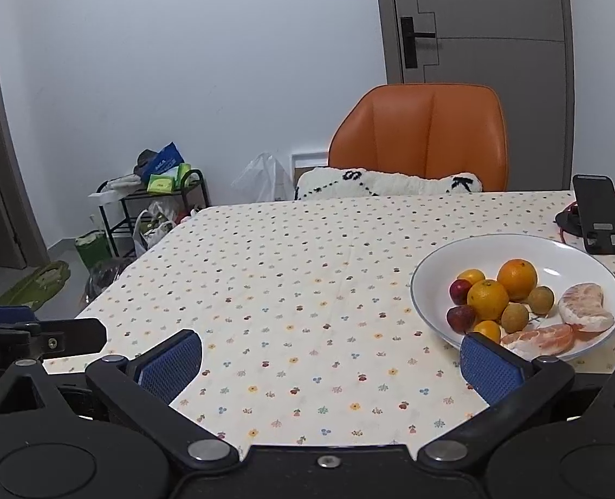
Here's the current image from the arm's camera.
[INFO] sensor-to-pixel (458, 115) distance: 0.9 m
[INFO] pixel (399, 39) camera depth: 1.6 m
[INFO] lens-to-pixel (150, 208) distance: 2.0 m
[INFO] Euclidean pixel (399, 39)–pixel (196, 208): 1.3 m
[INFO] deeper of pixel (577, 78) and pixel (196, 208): pixel (196, 208)
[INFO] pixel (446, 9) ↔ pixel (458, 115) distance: 1.0 m
